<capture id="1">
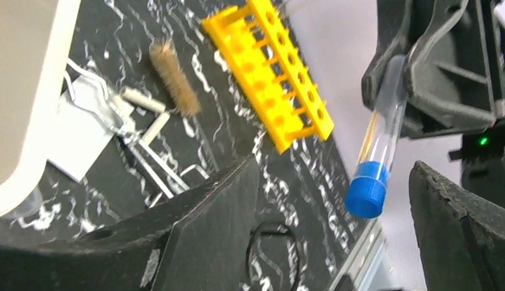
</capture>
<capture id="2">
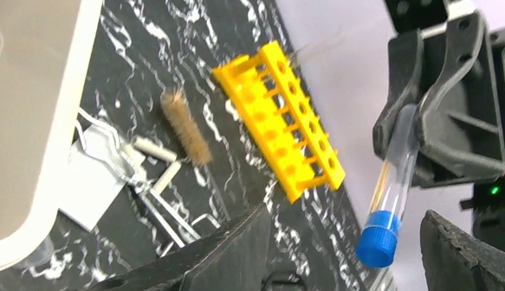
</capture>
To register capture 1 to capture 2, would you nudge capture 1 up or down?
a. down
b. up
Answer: a
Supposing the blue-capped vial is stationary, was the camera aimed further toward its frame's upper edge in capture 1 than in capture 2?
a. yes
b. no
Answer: b
